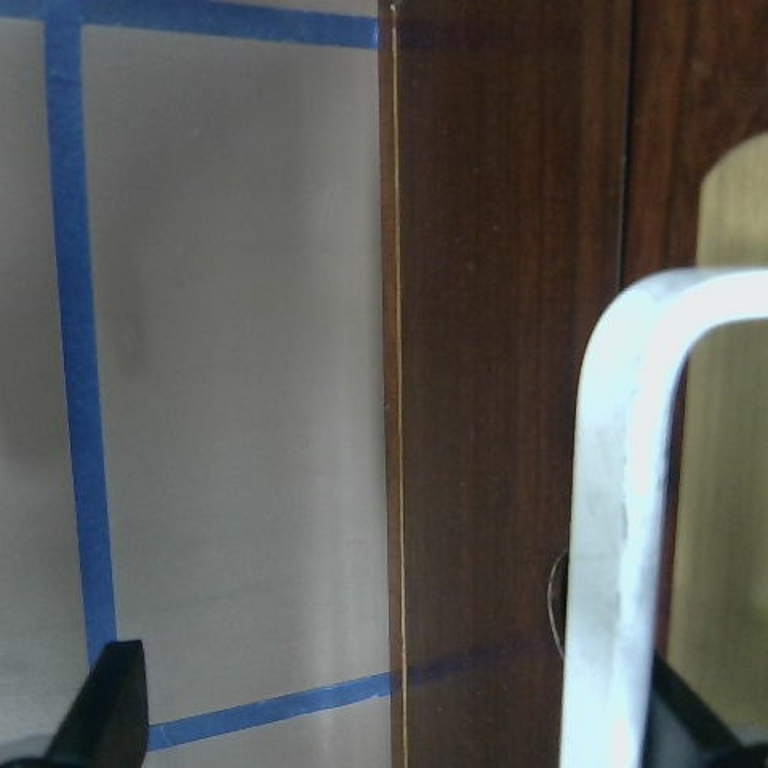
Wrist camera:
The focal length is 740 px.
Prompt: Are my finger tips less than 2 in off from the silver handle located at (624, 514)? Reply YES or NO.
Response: NO.

